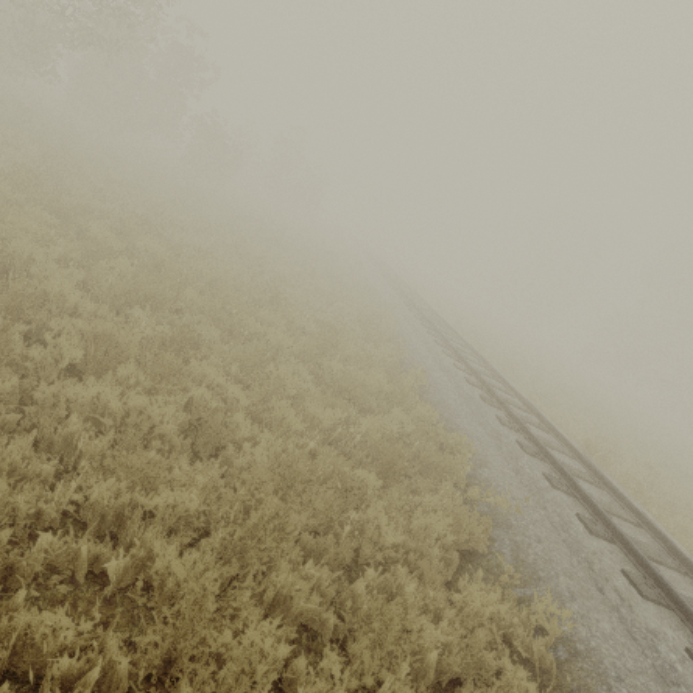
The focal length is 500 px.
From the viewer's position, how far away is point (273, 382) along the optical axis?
291 inches

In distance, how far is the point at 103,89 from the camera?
26731 mm

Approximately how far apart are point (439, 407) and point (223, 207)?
16.1 m

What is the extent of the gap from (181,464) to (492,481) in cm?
485

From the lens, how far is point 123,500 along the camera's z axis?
3929mm

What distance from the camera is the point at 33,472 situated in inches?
153

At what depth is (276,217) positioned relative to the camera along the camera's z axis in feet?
107

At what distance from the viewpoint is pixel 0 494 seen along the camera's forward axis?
3.42 metres

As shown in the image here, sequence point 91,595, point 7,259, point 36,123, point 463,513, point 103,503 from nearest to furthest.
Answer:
point 91,595 → point 103,503 → point 463,513 → point 7,259 → point 36,123

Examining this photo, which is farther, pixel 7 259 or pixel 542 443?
pixel 542 443

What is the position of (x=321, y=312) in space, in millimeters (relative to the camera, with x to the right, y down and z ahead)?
(-629, -923, 13731)

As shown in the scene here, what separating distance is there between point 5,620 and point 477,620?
12.3ft

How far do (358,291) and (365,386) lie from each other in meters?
9.78

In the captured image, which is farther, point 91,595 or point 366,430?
point 366,430

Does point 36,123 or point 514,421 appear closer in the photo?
point 514,421

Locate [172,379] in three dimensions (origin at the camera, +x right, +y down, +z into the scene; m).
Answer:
(-2.00, 0.39, 5.95)

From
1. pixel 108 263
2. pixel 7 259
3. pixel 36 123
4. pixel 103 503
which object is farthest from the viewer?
pixel 36 123

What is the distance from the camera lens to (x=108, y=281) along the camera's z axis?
25.8 ft

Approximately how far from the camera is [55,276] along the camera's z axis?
6444mm

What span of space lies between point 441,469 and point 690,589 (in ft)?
13.5
